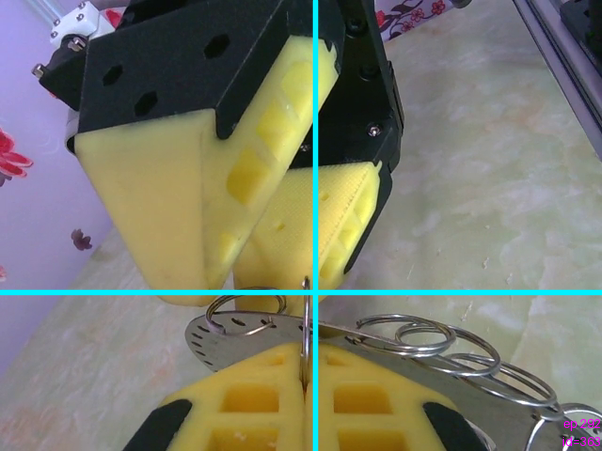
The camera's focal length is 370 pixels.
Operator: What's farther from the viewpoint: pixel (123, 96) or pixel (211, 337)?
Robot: Pixel (211, 337).
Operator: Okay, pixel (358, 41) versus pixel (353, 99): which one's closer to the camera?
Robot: Pixel (358, 41).
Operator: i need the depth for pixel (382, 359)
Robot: Approx. 3.7 inches.
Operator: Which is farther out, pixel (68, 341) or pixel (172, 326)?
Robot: Pixel (68, 341).
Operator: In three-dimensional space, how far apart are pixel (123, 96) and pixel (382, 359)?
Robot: Approx. 3.4 inches.
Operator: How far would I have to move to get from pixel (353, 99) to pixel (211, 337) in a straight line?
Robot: Approx. 3.6 inches.
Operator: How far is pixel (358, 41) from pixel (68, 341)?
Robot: Approx. 20.3 inches.
